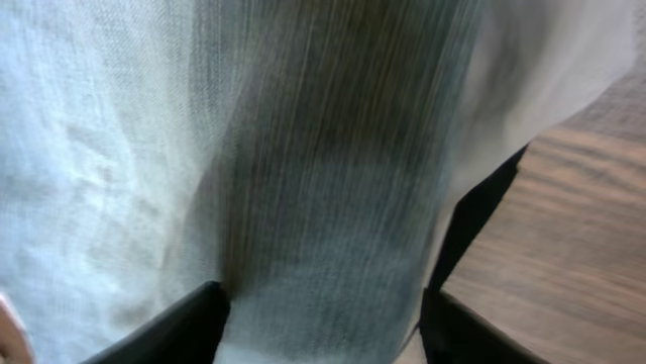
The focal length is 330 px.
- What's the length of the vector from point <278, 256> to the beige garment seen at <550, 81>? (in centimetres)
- That's roughly 8.7 centimetres.
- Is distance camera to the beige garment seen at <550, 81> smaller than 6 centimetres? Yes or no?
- No.
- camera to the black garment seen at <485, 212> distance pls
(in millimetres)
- The depth is 140 millimetres.
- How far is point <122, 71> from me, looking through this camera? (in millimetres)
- It's 98 millimetres away.
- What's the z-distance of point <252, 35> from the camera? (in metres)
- 0.075 metres.
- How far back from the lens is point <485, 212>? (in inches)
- Approximately 5.5 inches.
